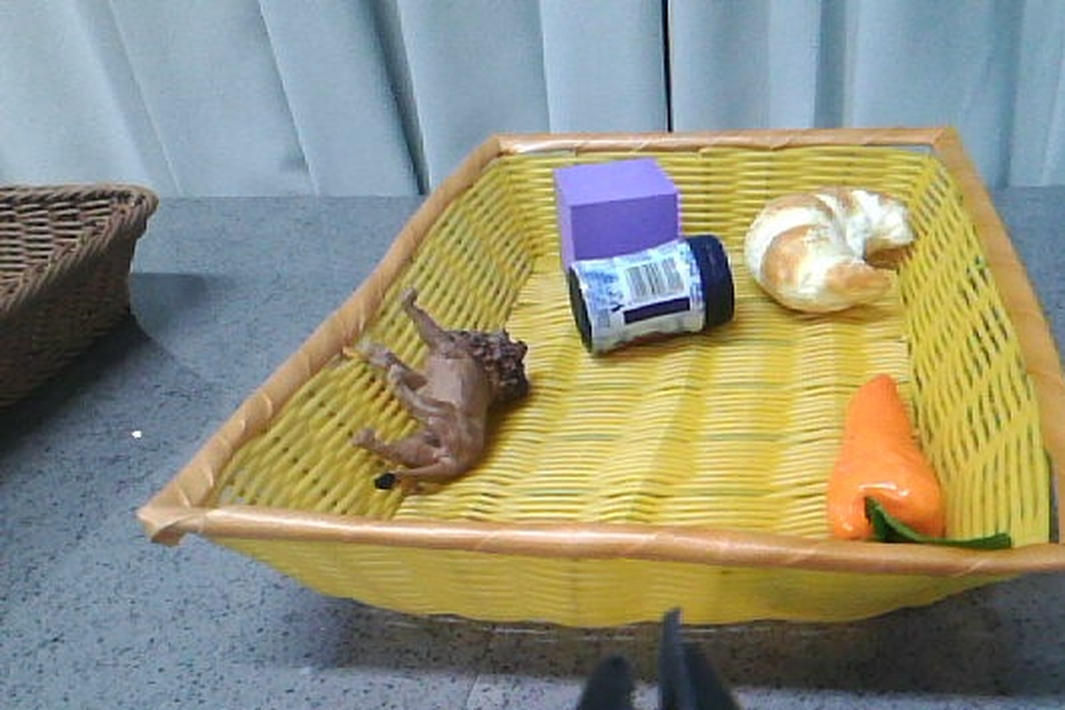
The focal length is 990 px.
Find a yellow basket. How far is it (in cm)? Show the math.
Position in the image: (652, 482)
Edges: (263, 385), (1061, 371)
Size in the image = √((1061 - 263)² + (385 - 371)²) = 798 px
True size ≈ 30.0 cm
Depth = focal length · true size / size in the image = 990 · 30.0 / 798 = 37.2 cm
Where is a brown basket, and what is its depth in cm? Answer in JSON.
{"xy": [69, 271], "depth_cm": 51.3}
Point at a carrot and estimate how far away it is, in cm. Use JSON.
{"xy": [879, 466], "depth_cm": 34.6}
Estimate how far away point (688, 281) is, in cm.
49.1
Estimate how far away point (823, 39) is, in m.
0.666
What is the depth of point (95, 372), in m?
0.552
